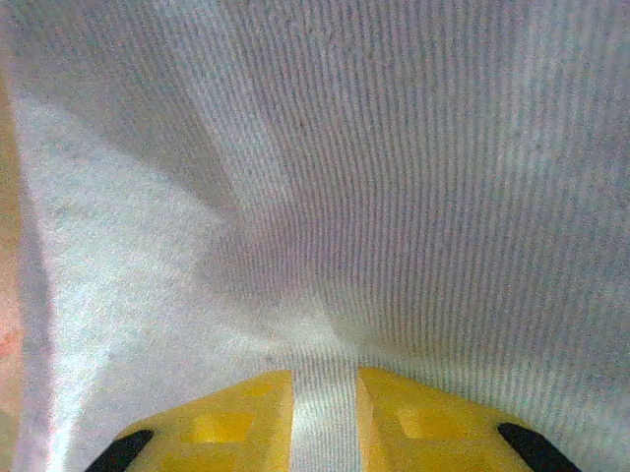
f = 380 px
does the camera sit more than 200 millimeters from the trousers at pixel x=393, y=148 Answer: nope
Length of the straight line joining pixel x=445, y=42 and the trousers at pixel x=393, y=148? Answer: roughly 21 millimeters
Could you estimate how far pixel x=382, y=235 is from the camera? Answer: roughly 84 millimeters
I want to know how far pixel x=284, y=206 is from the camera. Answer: roughly 92 millimeters
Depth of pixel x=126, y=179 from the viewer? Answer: roughly 109 millimeters
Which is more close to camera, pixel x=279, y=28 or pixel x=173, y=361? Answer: pixel x=279, y=28
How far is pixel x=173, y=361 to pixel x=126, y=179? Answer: roughly 66 millimeters
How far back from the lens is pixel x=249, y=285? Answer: roughly 108 millimeters
